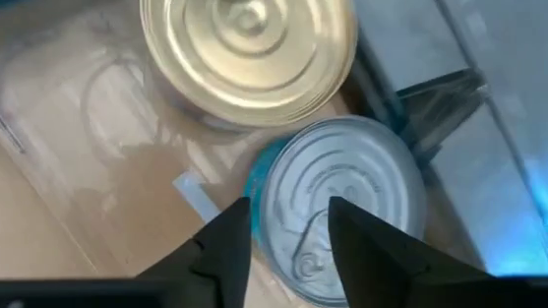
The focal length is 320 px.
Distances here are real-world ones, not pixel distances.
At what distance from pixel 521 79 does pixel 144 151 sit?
282mm

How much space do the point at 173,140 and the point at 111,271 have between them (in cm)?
6.6

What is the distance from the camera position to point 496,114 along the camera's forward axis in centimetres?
24.1

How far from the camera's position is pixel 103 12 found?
143mm

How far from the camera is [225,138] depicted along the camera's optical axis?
0.162 meters

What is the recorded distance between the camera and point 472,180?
8.83 inches

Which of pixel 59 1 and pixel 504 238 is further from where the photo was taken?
pixel 504 238

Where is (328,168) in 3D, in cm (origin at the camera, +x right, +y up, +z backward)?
(2.4, -0.7, -14.5)

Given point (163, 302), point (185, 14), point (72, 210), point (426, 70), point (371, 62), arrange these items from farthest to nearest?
1. point (426, 70)
2. point (371, 62)
3. point (72, 210)
4. point (185, 14)
5. point (163, 302)

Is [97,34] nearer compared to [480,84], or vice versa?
[97,34]

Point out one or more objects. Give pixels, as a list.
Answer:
- clear tray (68, 128)

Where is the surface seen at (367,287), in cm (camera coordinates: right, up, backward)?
(2.2, -3.2, -7.7)

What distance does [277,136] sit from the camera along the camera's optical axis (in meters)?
0.173

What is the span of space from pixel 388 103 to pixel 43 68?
0.547 feet

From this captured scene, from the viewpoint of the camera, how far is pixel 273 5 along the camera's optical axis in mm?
127

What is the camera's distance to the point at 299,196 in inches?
5.54

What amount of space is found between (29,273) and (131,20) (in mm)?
120

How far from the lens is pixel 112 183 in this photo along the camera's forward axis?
0.142 m
